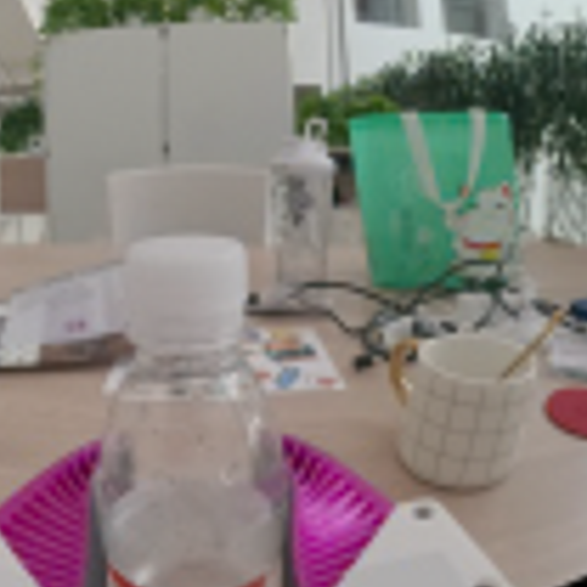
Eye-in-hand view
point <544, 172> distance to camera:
311cm
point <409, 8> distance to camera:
630cm
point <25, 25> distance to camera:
539cm
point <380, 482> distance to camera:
30cm
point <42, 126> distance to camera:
276cm
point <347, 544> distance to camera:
10cm
